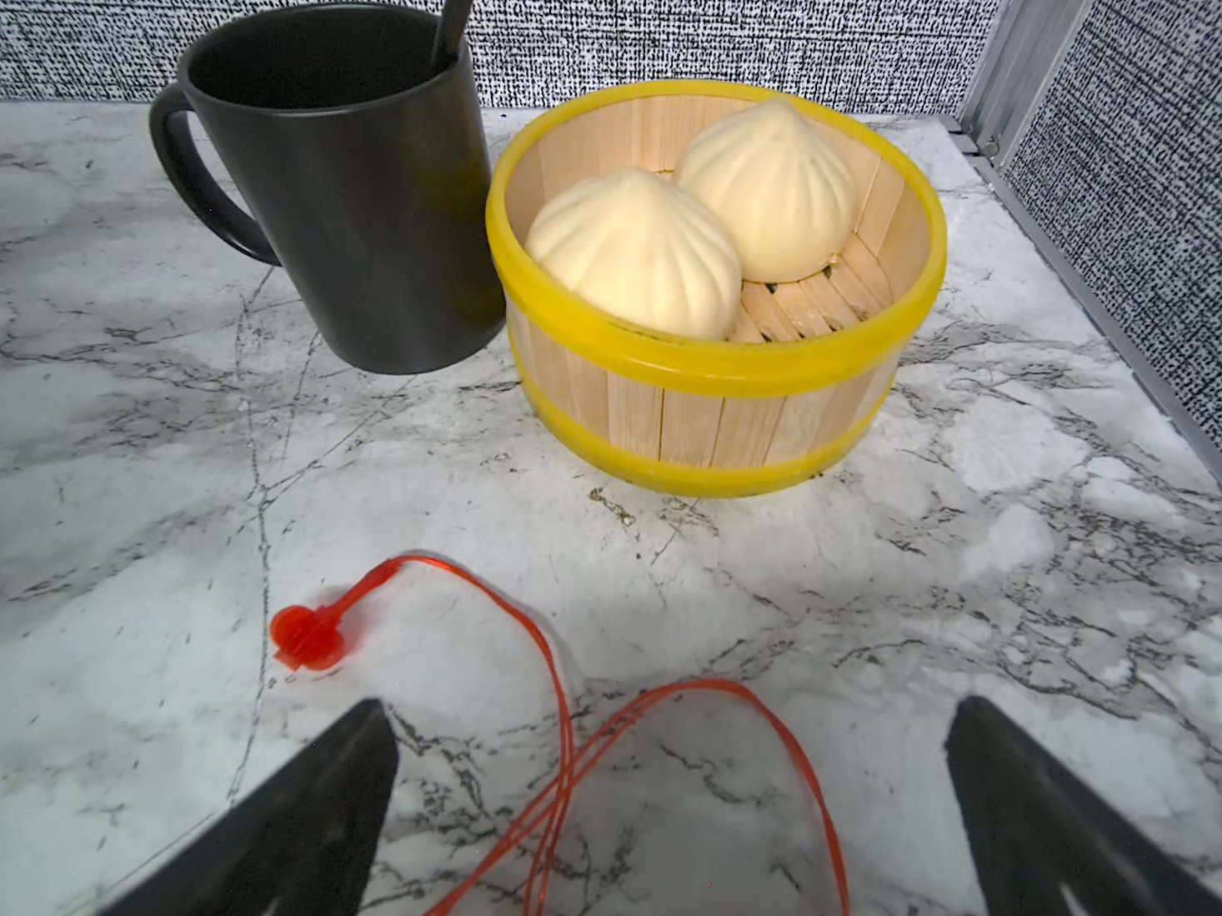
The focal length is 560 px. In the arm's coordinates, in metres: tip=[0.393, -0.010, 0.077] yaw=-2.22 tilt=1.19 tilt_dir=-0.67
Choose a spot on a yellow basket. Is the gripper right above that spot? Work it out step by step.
Yellow basket: at (701, 418)
Where the gripper would land: (661, 812)
Error right in the picture ~ 0.008 m
Error up in the picture ~ 0.087 m
Picture right, in the arm's axes = (cos(yaw), sin(yaw)) = (cos(-2.22), sin(-2.22)) = (-0.605, -0.797)
Picture up, in the arm's axes = (-sin(yaw), cos(yaw)) = (0.797, -0.605)
Move = error right * picture right + error up * picture up = 0.008 * (-0.605, -0.797) + 0.087 * (0.797, -0.605) = (0.064, -0.059) m
New position = tip + move = (0.393, -0.010) + (0.064, -0.059) = (0.457, -0.069) m
Distance to move = sqrt(0.064**2 + (-0.059)**2) = 0.087 m
Lined up (within 0.02 m)? 0.087 >= 0.02, so no
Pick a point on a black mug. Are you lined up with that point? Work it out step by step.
Black mug: at (351, 144)
Where the gripper would land: (661, 812)
Error right in the picture ~ -0.094 m
Error up in the picture ~ 0.134 m
Picture right, in the arm's axes = (cos(yaw), sin(yaw)) = (cos(-2.22), sin(-2.22)) = (-0.605, -0.797)
Picture up, in the arm's axes = (-sin(yaw), cos(yaw)) = (0.797, -0.605)
Move = error right * picture right + error up * picture up = -0.094 * (-0.605, -0.797) + 0.134 * (0.797, -0.605) = (0.164, -0.006) m
New position = tip + move = (0.393, -0.010) + (0.164, -0.006) = (0.557, -0.016) m
Distance to move = sqrt(0.164**2 + (-0.006)**2) = 0.164 m
Lined up (within 0.02 m)? 0.164 >= 0.02, so no
